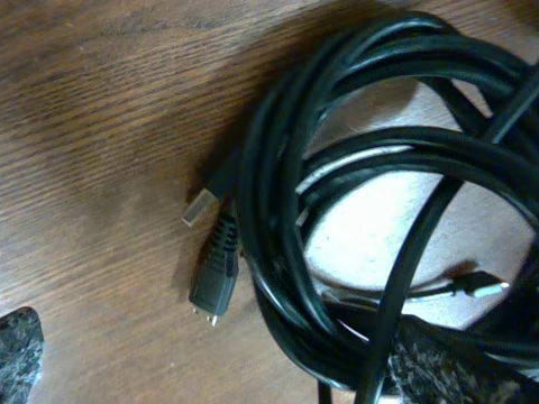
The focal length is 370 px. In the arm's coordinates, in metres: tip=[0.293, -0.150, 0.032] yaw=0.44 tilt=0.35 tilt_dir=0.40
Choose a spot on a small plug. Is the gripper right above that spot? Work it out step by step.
Small plug: at (215, 282)
Spot straight below the gripper: (178, 240)
Offset right in the picture ≈ 0.010 m
Offset up in the picture ≈ -0.014 m
Picture right, in the arm's axes = (cos(yaw), sin(yaw)) = (cos(0.44), sin(0.44)) = (0.905, 0.426)
Picture up, in the arm's axes = (-sin(yaw), cos(yaw)) = (-0.426, 0.905)
Move = offset right × picture right + offset up × picture up = 0.010 × (0.905, 0.426) + (-0.014) × (-0.426, 0.905) = (0.015, -0.008) m
Target = tip + move = (0.293, -0.150) + (0.015, -0.008) = (0.308, -0.158) m
Length of the move = √(0.015² + (-0.008)²) = 0.017 m
Lined up (within 0.02 m)? 0.017 < 0.02, so yes
